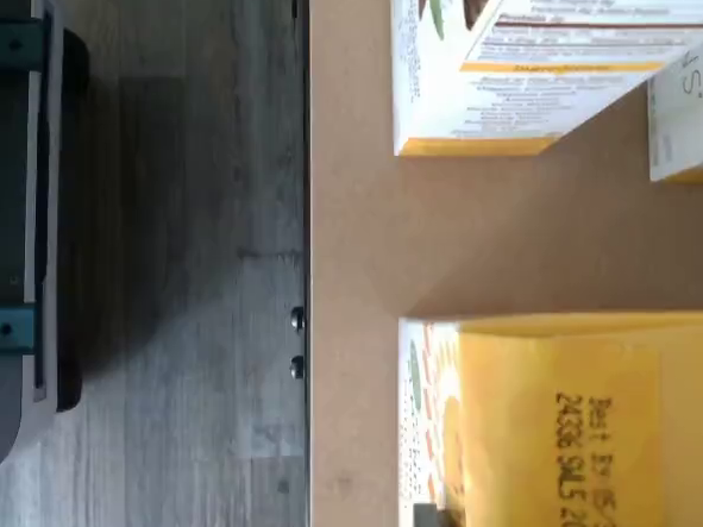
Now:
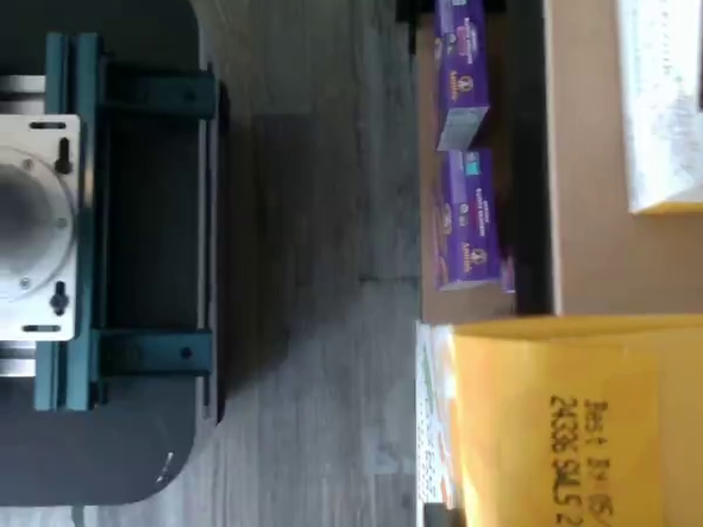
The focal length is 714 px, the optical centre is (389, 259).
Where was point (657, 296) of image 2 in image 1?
[423, 250]
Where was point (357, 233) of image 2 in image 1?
[235, 206]
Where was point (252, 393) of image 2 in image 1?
[118, 375]
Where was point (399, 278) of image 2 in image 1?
[279, 254]
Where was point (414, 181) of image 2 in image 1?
[297, 152]
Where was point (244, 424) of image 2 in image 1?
[109, 408]
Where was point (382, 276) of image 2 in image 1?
[261, 252]
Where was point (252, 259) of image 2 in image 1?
[119, 232]
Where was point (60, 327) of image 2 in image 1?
out of view
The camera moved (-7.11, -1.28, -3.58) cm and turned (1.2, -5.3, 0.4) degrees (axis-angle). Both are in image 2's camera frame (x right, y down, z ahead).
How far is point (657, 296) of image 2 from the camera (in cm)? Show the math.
Match in image 1: (423, 250)
Lens distortion: small
Corrected for the turn = (423, 250) rotated by (-1.2, 5.3, -0.4) degrees = (490, 264)
Shift in x = 490 - 657 = -167 px
Pixels from centre = 490 - 389 = 101 px
Depth = (focal length · move right - pixels from centre · move ahead) / shift = (714 · (-7.11) - 101 · (-3.58)) / (-167) = (-5076.54 - (-361.58)) / (-167) = -4714.96 / (-167) = 28.2 cm
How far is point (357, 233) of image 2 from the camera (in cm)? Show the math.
Match in image 1: (235, 206)
Lens distortion: small
Corrected for the turn = (235, 206) rotated by (-1.2, 5.3, -0.4) degrees = (303, 223)
Shift in x = 303 - 357 = -54 px
Pixels from centre = 303 - 389 = -86 px
Depth = (focal length · move right - pixels from centre · move ahead) / shift = (714 · (-7.11) - (-86) · (-3.58)) / (-54) = (-5076.54 - 307.88) / (-54) = -5384.42 / (-54) = 99.7 cm
